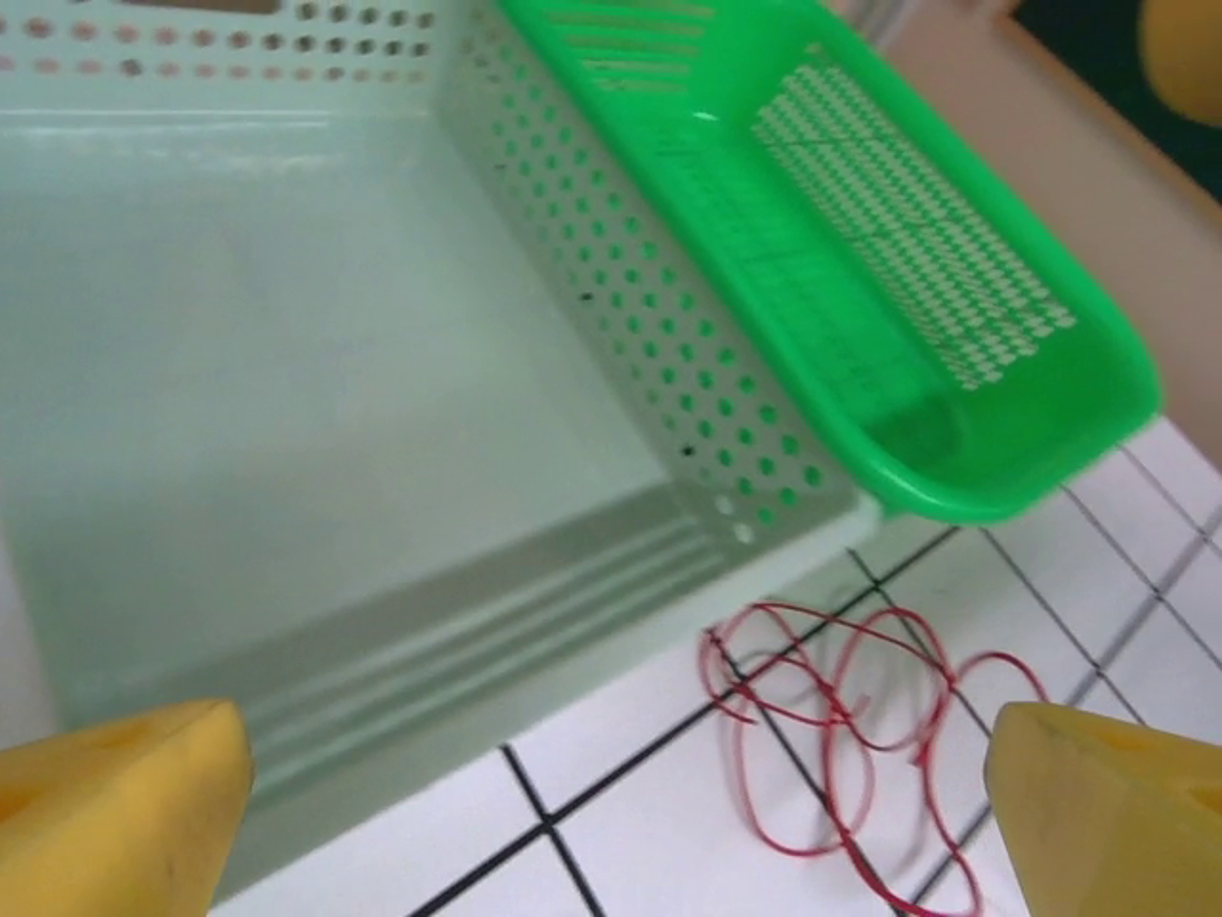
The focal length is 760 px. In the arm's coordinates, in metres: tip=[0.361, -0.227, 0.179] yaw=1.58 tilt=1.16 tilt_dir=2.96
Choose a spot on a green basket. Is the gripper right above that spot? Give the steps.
Green basket: at (930, 329)
Spot straight below the gripper: (385, 909)
Error right in the image ≈ 0.271 m
Error up in the image ≈ 0.324 m
Image right, in the arm's axes = (cos(yaw), sin(yaw)) = (cos(1.58), sin(1.58)) = (-0.009, 1.000)
Image up, in the arm's axes = (-sin(yaw), cos(yaw)) = (-1.000, -0.009)
Move = error right × image right + error up × image up = 0.271 × (-0.009, 1.000) + 0.324 × (-1.000, -0.009) = (-0.326, 0.268) m
New position = tip + move = (0.361, -0.227) + (-0.326, 0.268) = (0.035, 0.041) m
Distance to move = √((-0.326)² + 0.268²) = 0.422 m
Lined up (within 0.02 m)? 0.422 ≥ 0.02, so no
